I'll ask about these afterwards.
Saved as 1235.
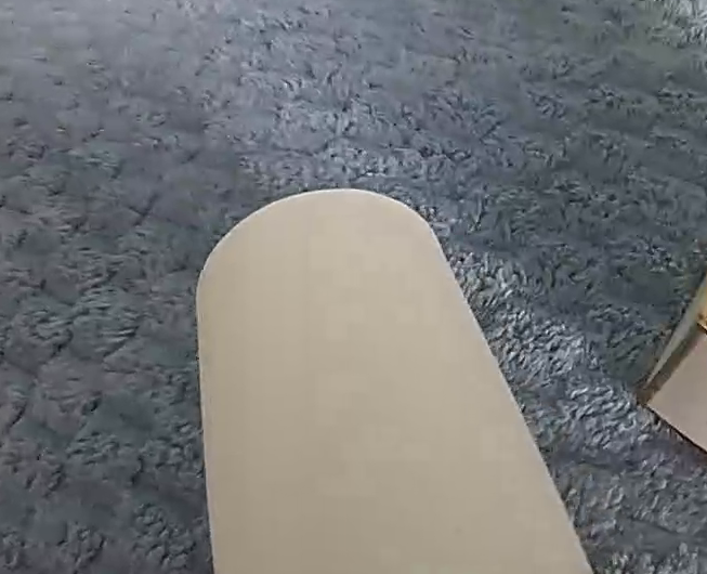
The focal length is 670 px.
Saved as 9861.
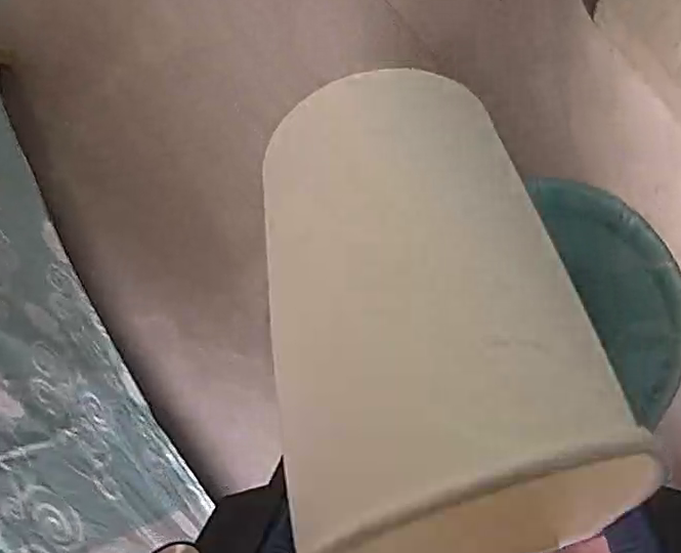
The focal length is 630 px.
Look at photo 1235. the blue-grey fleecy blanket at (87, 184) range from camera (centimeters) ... 21.9
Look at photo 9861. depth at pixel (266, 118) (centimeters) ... 80.3
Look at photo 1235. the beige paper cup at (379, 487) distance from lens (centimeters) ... 7.4
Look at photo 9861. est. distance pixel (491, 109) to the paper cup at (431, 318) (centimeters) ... 71.9
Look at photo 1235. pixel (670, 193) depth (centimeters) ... 18.4
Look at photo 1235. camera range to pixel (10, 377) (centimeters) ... 18.4
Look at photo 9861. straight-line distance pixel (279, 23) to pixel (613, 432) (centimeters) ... 84.3
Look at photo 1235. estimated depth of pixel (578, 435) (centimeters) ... 15.0
